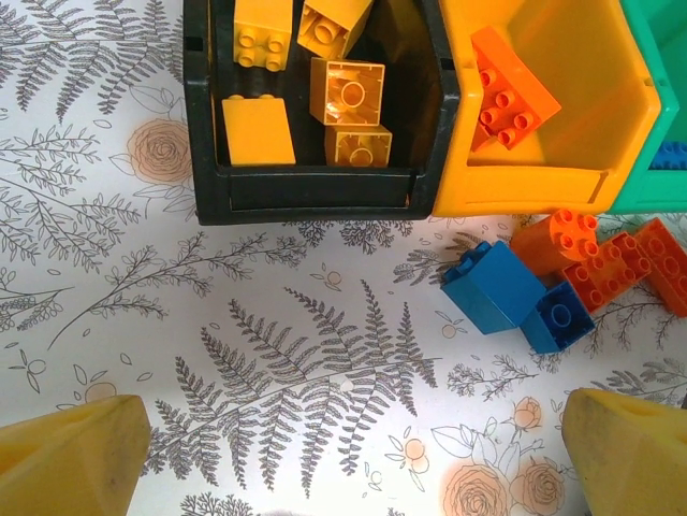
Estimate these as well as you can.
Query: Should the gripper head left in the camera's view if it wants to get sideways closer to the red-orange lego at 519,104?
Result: No.
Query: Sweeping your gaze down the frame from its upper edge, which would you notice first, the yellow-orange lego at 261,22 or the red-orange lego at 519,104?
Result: The yellow-orange lego.
